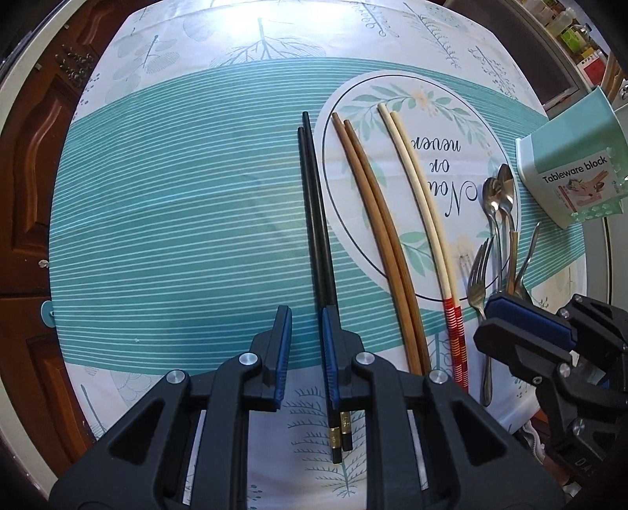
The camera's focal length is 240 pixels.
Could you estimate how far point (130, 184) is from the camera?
I'd say 123 mm.
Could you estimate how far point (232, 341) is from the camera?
I'd say 123 mm.
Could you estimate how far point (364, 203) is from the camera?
I'd say 143 mm.
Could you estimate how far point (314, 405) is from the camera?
I'd say 120 mm.
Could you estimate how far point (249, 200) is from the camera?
I'd say 132 mm.
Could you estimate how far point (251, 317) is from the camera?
I'd say 125 mm.
